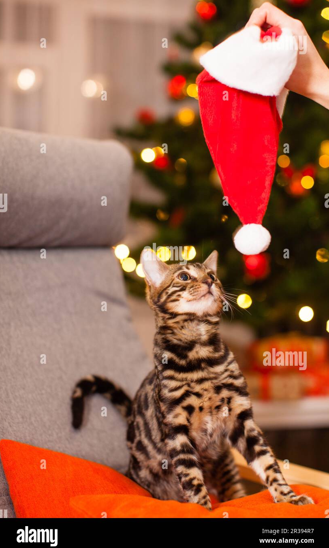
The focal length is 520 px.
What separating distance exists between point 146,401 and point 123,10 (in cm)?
346

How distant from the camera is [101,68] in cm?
377

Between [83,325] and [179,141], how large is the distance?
1.72 m

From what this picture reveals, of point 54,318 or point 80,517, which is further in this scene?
point 54,318

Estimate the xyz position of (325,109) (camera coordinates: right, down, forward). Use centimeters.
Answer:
(79, -80, 253)

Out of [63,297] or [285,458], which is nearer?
[63,297]

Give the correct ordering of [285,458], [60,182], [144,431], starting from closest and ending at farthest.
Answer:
[144,431]
[60,182]
[285,458]

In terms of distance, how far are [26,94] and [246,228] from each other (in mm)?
3190

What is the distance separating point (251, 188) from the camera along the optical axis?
0.93m

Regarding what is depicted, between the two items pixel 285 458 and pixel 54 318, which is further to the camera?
pixel 285 458

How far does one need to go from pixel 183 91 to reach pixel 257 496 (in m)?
2.25

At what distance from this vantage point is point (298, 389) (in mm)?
2830

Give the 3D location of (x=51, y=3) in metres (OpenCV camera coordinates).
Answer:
(-0.79, -1.89, 3.63)

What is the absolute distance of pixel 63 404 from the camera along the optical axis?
121 centimetres

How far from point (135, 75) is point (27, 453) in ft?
11.0

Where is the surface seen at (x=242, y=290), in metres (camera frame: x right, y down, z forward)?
(0.34, 0.07, 2.29)

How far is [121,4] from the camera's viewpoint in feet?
12.3

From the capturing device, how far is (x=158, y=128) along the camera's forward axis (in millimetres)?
2903

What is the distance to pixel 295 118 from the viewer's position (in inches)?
100

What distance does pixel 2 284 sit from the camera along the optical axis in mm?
1262

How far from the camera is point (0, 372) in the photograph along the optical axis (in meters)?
1.16

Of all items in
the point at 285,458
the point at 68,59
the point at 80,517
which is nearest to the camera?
the point at 80,517

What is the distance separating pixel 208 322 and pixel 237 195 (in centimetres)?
25
